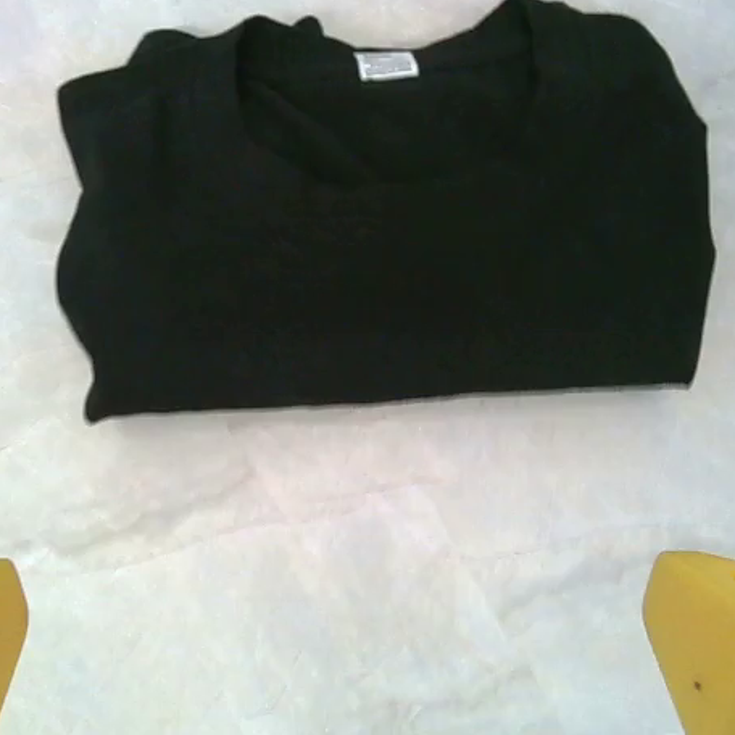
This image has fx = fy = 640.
**Moving forward 5 inches along where it's aimed, does the hand stay short of the folded black t-shirt at pixel (379, 236)?
[A] Yes
[B] No**
A

**Sideways, where's the folded black t-shirt at pixel (379, 236) compared to the fingertips?
[A] 0.8 inches to the left
[B] 0.8 inches to the right**
B

**In the wrist cam view, is the folded black t-shirt at pixel (379, 236) up or down from where the gripper points, and by how much, in inches?**
0.1 inches up

